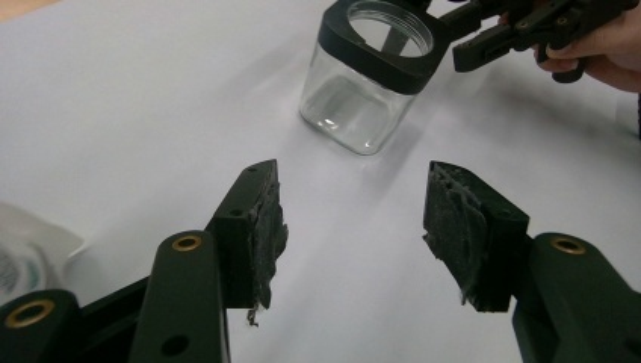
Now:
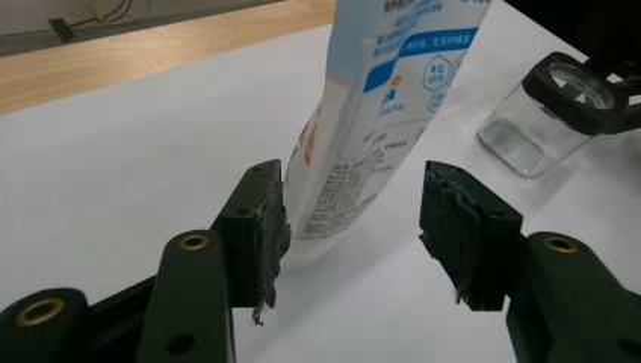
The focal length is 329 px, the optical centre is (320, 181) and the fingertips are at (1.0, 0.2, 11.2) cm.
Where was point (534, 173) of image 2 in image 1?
[375, 146]
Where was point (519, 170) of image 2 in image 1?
[356, 147]
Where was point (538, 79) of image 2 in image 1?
[332, 31]
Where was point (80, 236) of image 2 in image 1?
out of view
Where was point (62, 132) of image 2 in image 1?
out of view
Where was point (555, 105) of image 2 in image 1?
[361, 62]
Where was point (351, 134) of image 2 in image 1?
out of view
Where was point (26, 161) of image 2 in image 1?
out of view
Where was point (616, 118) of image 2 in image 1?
[433, 66]
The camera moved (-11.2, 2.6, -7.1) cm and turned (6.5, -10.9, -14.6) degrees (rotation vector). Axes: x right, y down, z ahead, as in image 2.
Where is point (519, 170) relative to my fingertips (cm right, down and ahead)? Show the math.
Match in image 1: (356, 147)
Lens distortion: small
Without the rotation = (356, 147) rotated by (-6.5, 10.9, 14.6) degrees = (424, 202)
Parallax in x = 424 - 519 = -95 px
Pixels from centre = 424 - 320 = 104 px
Depth = (focal length * move right - pixels from centre * move ahead) / parallax = (329 * (-11.2) - 104 * (-7.1)) / (-95) = (-3684.8 - (-738.4)) / (-95) = -2946.4 / (-95) = 31.0 cm
Right of the camera = (x - centre x) * depth / focal length = (519 - 320) * 31.0 / 329 = 18.8 cm
Down from the camera = (y - centre y) * depth / focal length = (170 - 181) * 31.0 / 329 = -1.0 cm
From the fingertips = (right, down, depth) - fingertips = (18.8, -1.0, 31.0) - (1.0, 0.2, 11.2) = (17.8, -1.2, 19.8) cm
Is that point where the fingertips would close? no
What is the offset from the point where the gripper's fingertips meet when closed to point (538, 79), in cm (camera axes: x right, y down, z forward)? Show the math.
Match in image 1: (332, 31)
Lens distortion: small
Without the rotation = (332, 31) rotated by (-6.5, 10.9, 14.6) degrees = (426, 85)
Parallax in x = 426 - 538 = -112 px
Pixels from centre = 426 - 320 = 106 px
Depth = (focal length * move right - pixels from centre * move ahead) / parallax = (329 * (-11.2) - 106 * (-7.1)) / (-112) = (-3684.8 - (-752.6)) / (-112) = -2932.2 / (-112) = 26.2 cm
Right of the camera ~ 17.6 cm
Down from the camera ~ -8.2 cm
From the fingertips = (right, down, depth) - fingertips = (17.6, -8.2, 26.2) - (1.0, 0.2, 11.2) = (16.6, -8.4, 15.0) cm
Is that point where the fingertips would close? no
